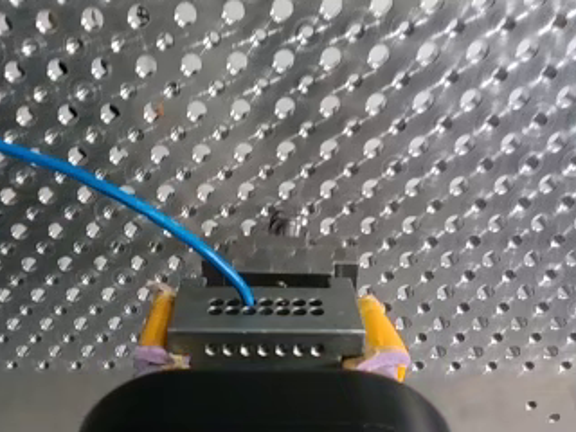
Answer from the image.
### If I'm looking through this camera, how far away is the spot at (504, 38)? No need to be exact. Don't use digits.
twenty-three centimetres

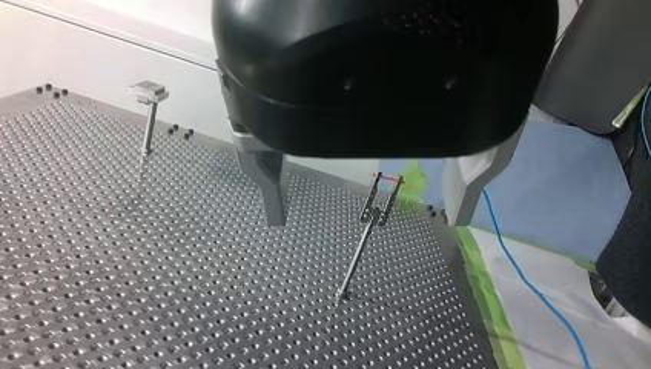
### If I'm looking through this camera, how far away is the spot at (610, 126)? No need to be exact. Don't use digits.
one hundred thirty-one centimetres

